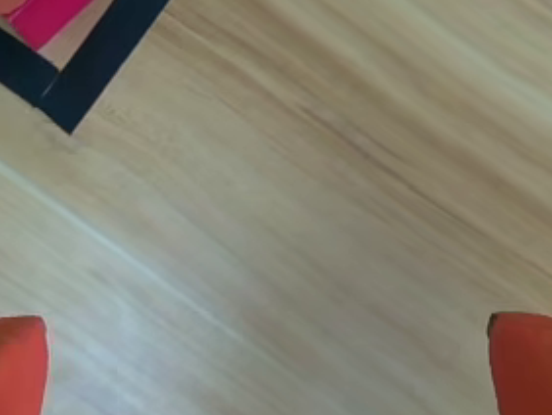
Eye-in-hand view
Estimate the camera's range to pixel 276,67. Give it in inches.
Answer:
Depth: 13.5 in.
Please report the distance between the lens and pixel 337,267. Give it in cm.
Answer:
I'd estimate 33.6 cm.
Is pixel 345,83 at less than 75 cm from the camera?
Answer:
yes
